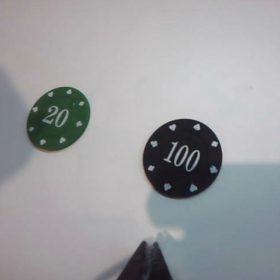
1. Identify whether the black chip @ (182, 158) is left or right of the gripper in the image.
I'm going with right.
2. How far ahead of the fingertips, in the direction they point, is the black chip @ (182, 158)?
1.6 inches ahead.
